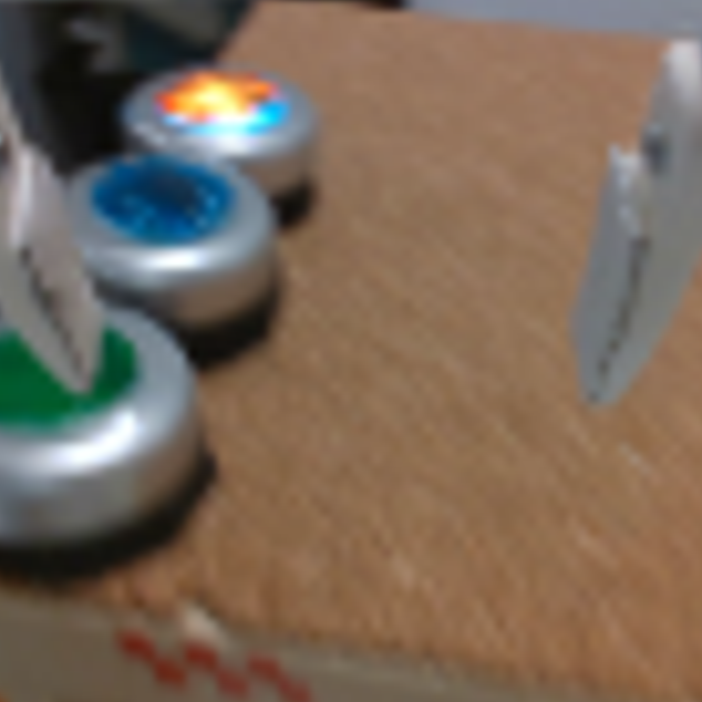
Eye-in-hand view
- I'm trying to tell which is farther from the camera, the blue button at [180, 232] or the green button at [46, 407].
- The blue button
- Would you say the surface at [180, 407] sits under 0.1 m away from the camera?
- No
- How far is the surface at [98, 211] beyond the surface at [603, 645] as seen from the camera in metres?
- 0.067 m
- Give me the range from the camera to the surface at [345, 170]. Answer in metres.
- 0.433 m
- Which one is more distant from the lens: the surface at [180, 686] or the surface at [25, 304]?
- The surface at [180, 686]
